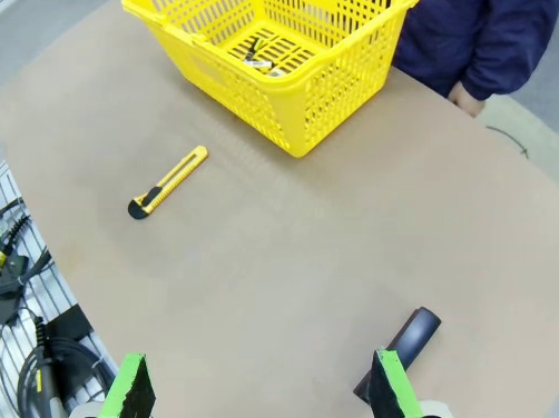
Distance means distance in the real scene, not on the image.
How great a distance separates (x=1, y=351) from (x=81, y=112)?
0.503 m

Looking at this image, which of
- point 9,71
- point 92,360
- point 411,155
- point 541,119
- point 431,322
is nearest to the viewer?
point 431,322

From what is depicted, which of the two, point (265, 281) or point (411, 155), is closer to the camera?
point (265, 281)

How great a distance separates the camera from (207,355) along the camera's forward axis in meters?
0.453

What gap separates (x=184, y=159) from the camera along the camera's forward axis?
0.576 metres

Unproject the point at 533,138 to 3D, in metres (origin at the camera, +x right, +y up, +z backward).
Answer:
(1.135, 0.330, -1.549)

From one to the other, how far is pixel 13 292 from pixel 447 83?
38.17 inches

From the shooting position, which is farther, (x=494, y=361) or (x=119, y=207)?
(x=119, y=207)

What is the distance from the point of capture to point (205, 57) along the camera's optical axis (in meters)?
0.461

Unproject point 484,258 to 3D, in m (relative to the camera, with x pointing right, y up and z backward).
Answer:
(0.255, -0.058, -0.457)

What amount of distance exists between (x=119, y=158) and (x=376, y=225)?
0.407 metres

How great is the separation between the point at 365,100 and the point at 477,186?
0.195 m

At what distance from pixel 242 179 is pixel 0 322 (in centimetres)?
57.7

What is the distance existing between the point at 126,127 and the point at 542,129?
1.746 m

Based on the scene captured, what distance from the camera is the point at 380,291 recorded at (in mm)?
460

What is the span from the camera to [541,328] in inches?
15.95

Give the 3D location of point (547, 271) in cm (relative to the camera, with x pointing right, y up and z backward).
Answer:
(34.2, -7.3, -43.4)

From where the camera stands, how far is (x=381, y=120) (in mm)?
568

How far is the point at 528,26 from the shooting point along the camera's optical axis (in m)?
0.552

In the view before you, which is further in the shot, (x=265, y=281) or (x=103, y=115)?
(x=103, y=115)

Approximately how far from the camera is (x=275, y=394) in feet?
1.386

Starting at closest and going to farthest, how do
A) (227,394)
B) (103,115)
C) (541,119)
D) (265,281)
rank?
(227,394) → (265,281) → (103,115) → (541,119)

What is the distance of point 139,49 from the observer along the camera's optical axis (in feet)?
2.435
